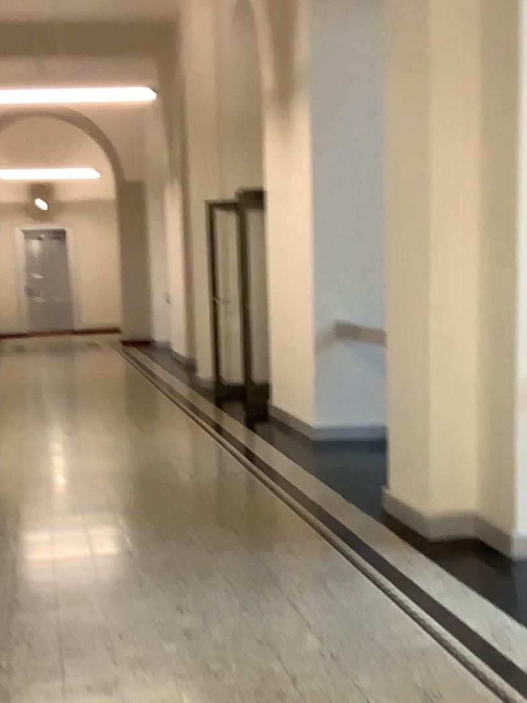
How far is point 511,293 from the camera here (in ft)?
16.1

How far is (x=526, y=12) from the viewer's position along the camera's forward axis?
490 centimetres

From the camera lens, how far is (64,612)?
4.41m

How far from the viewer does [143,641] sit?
4054 millimetres
